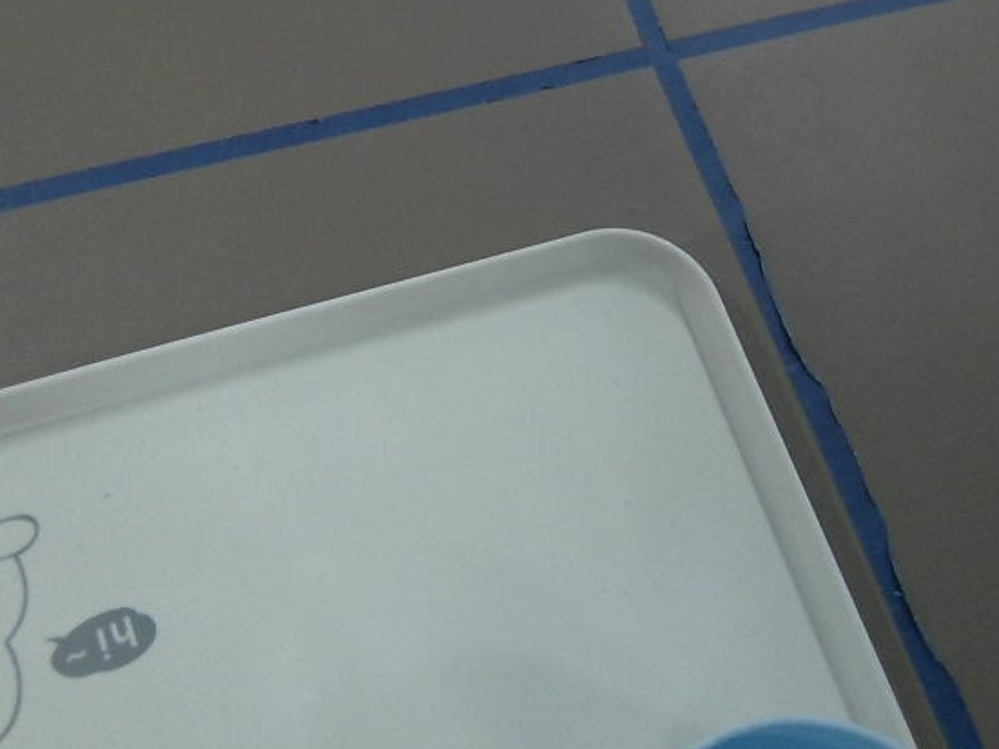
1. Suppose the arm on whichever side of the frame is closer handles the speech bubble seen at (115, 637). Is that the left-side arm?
Yes.
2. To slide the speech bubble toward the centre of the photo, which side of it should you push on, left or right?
Left.
